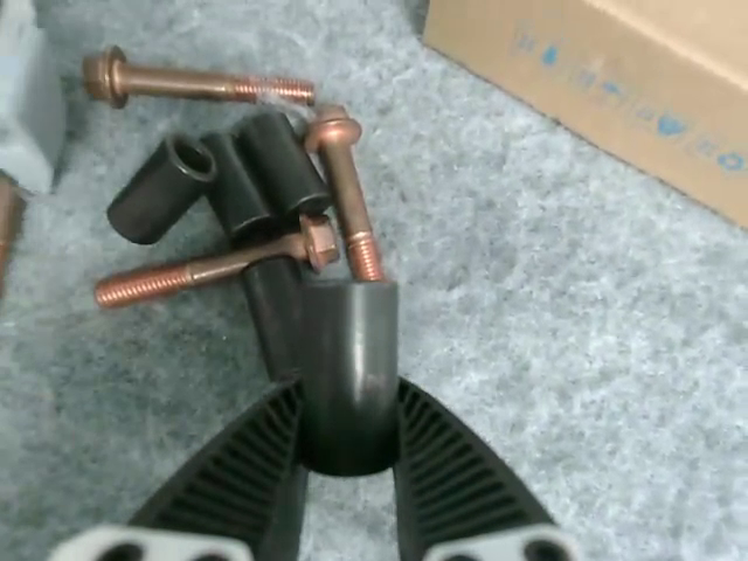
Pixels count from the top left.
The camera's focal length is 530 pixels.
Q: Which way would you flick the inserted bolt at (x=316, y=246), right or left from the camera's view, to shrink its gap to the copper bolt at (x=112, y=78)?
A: left
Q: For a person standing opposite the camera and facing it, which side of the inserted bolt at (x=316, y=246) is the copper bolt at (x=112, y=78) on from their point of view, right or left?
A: right
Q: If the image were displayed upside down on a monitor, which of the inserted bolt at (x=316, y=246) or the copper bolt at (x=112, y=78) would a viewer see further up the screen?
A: the inserted bolt
